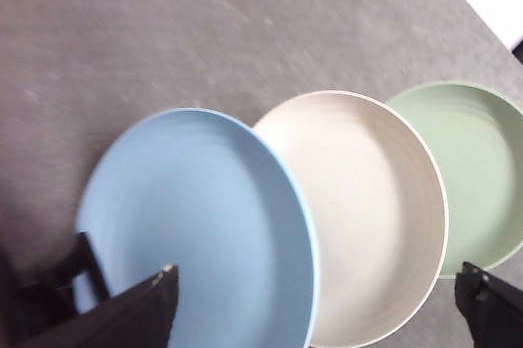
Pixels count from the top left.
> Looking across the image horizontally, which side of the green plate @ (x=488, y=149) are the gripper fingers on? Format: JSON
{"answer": "left"}
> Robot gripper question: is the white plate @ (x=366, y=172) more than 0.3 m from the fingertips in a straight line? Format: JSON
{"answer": false}
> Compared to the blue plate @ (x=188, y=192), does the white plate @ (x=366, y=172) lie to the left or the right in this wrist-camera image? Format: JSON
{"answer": "right"}
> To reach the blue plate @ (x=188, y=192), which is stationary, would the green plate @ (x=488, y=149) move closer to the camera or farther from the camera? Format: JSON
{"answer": "closer"}
